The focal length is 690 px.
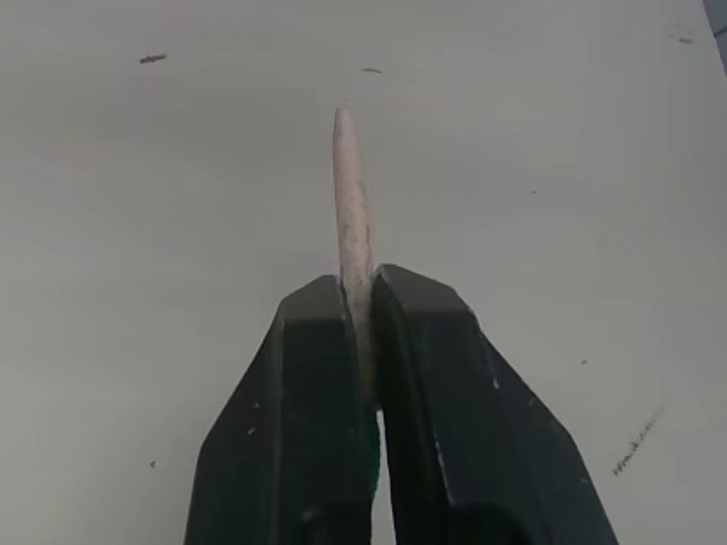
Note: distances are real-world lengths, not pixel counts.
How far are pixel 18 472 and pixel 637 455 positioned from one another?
12.1cm

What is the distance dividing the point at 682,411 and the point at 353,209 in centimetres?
8.9

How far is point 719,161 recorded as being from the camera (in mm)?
190

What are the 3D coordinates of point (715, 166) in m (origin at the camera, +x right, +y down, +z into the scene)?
(0.093, -0.028, 0.189)

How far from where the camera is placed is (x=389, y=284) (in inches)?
3.52

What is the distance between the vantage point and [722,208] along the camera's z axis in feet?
0.594

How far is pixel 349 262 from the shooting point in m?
0.100

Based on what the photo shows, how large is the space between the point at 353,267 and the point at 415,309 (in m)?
0.020

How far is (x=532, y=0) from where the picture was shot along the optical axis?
217 mm

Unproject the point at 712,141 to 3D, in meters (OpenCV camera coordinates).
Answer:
(0.094, -0.036, 0.193)

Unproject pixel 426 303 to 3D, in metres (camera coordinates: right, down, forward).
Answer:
(0.007, 0.004, 0.083)

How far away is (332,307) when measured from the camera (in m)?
0.083

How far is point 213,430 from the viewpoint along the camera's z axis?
69mm

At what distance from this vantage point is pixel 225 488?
0.063 metres

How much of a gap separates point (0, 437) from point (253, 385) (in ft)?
0.275

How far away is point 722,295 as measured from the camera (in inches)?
6.58

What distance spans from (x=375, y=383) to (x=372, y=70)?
12.4cm
